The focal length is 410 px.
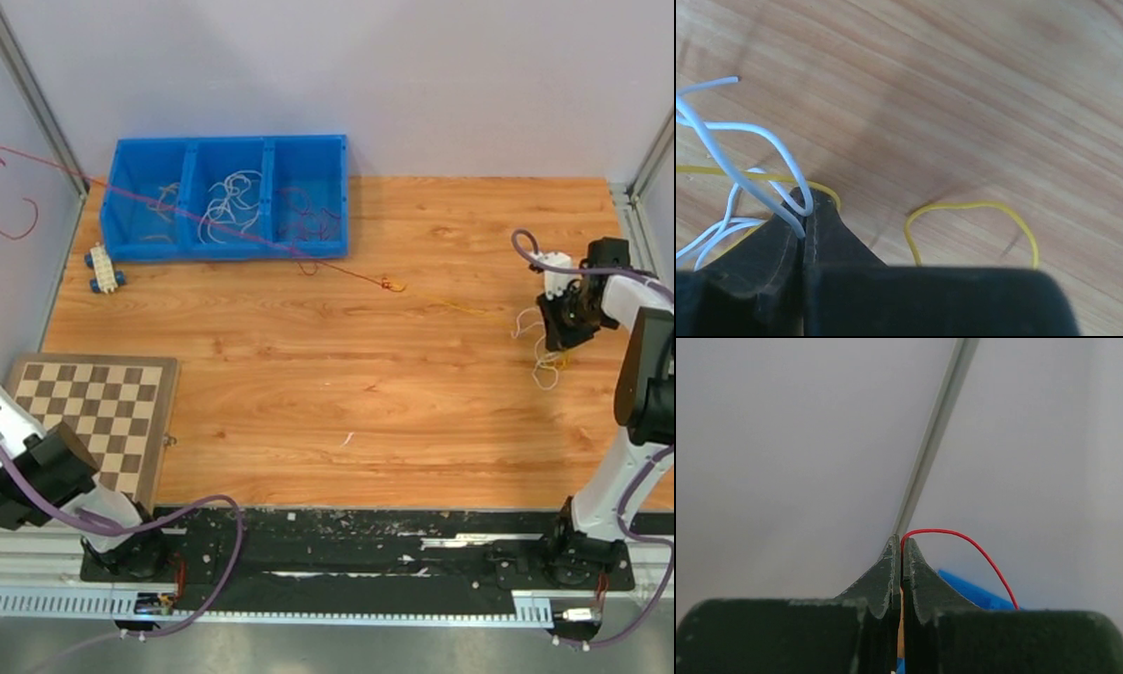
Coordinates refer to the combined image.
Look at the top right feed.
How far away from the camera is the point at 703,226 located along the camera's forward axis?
14.5 cm

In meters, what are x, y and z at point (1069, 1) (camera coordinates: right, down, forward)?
(0.045, -0.045, 0.118)

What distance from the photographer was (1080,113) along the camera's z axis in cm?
13.5

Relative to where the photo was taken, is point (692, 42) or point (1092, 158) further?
point (1092, 158)

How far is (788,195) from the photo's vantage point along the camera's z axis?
0.131 meters

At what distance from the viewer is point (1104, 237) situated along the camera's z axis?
0.525 ft

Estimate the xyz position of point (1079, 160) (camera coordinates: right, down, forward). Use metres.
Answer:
(0.056, -0.003, 0.143)

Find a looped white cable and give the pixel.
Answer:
[700, 127]

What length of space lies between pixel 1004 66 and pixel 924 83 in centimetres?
2.3

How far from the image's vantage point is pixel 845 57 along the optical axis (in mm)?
119

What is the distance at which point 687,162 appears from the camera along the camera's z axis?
0.131m

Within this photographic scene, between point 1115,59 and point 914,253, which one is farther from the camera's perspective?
point 914,253

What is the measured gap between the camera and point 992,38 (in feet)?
0.396

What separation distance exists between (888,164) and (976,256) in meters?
0.051

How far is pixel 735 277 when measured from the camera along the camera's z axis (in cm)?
6.7

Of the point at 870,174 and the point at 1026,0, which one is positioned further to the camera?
the point at 870,174
